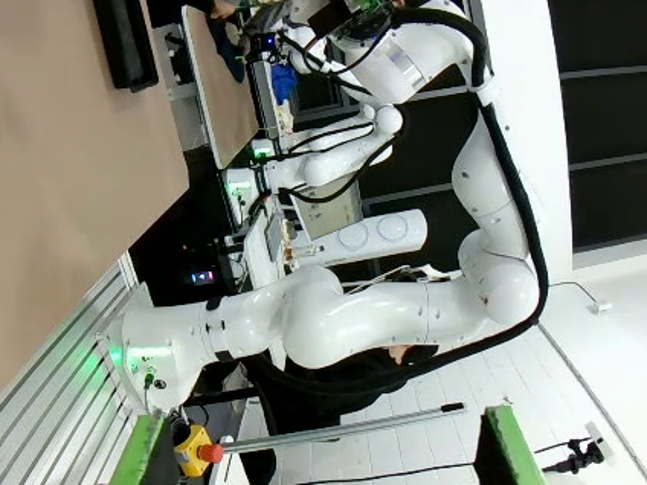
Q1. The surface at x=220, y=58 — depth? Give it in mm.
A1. The surface at x=220, y=58 sits about 2174mm away.

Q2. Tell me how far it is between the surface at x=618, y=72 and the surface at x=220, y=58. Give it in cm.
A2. approx 407.3cm

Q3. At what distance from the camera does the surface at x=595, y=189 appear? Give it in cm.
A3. Close to 486.7cm.

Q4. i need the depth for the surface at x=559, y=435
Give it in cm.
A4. Approximately 304.9cm.

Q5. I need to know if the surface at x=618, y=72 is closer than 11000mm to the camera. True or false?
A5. True.

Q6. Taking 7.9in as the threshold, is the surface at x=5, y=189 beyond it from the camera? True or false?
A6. True.

